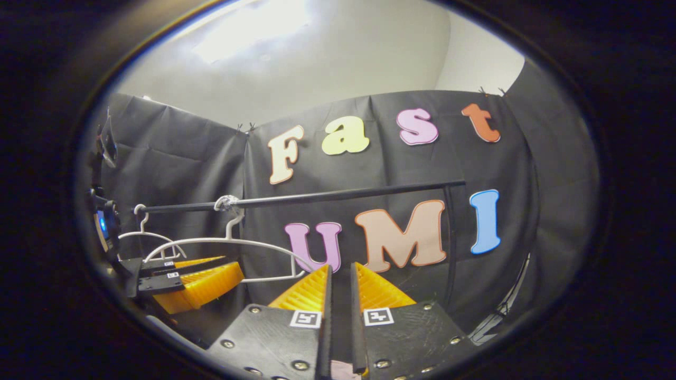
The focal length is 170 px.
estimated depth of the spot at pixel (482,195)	50.4 centimeters
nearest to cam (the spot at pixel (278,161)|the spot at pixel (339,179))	the spot at pixel (339,179)
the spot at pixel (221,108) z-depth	93.8 centimeters
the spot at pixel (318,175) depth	77.3 centimeters
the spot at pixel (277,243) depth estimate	76.3 centimeters
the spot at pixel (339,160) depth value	76.3 centimeters
